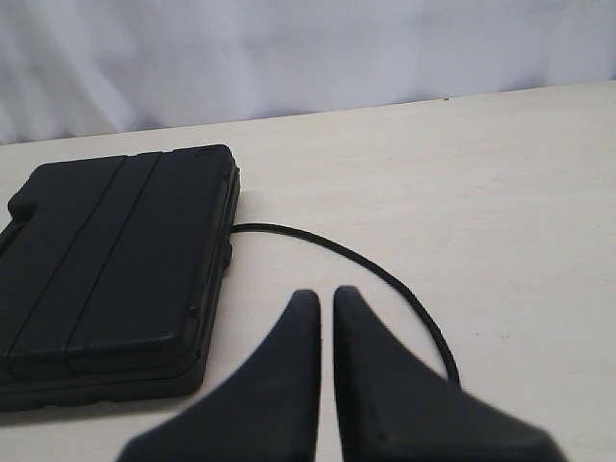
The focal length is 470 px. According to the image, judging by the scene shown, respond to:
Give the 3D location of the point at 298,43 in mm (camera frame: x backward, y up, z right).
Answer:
(-664, 234, -12)

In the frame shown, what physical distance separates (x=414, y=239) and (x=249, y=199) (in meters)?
0.193

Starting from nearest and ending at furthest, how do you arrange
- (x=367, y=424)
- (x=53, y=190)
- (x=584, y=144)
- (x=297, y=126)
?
1. (x=367, y=424)
2. (x=53, y=190)
3. (x=584, y=144)
4. (x=297, y=126)

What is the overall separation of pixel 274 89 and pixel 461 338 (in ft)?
1.577

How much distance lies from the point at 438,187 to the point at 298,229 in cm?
15.8

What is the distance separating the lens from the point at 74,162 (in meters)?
0.519

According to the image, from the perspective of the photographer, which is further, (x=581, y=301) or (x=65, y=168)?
(x=65, y=168)

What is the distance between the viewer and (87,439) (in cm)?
31.2

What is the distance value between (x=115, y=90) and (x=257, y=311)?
0.487 m

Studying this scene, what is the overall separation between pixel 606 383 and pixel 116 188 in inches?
16.69

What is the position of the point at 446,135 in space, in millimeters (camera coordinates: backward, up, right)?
(-603, 97, 176)

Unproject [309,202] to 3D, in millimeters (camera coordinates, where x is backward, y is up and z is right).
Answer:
(-513, 10, 2)

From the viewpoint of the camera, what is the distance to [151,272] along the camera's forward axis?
13.50 inches

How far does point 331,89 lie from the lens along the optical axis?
70.1 cm

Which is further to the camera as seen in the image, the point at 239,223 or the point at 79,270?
the point at 239,223

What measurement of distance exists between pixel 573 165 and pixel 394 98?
0.907ft

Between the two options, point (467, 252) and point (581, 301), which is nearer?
point (581, 301)

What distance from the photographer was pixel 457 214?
462 mm

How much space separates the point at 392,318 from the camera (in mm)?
364

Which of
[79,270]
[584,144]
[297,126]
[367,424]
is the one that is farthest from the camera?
[297,126]

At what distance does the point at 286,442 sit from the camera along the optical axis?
2.09 inches

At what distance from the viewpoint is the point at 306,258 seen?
436 millimetres

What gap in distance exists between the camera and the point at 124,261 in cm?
35.8
